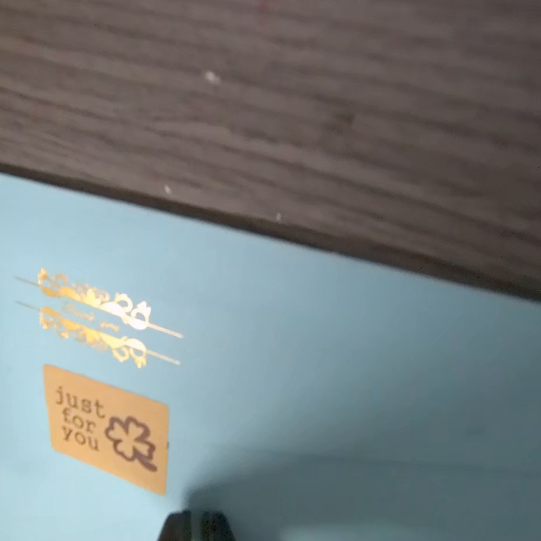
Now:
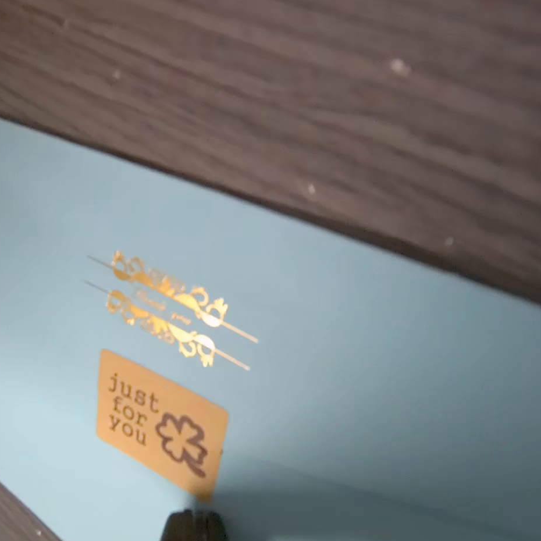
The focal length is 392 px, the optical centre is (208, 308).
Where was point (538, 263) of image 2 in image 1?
[345, 223]
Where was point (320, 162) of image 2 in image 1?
[169, 164]
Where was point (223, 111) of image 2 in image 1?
[84, 132]
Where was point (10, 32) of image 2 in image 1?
out of view
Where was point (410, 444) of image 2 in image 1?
[286, 395]
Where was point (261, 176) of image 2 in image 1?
[125, 184]
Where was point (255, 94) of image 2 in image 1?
[106, 114]
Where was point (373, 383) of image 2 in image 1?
[247, 348]
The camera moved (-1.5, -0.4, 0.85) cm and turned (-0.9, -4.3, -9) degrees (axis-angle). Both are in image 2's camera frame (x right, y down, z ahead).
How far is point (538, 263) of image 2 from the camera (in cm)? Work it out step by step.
Same point in image 1: (345, 223)
Lens distortion: small, but non-square pixels can throw off triangulation
Depth ≈ 5.0 cm
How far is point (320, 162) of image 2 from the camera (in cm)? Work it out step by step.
Same point in image 1: (169, 164)
Lens distortion: small, but non-square pixels can throw off triangulation
Depth ≈ 6.0 cm
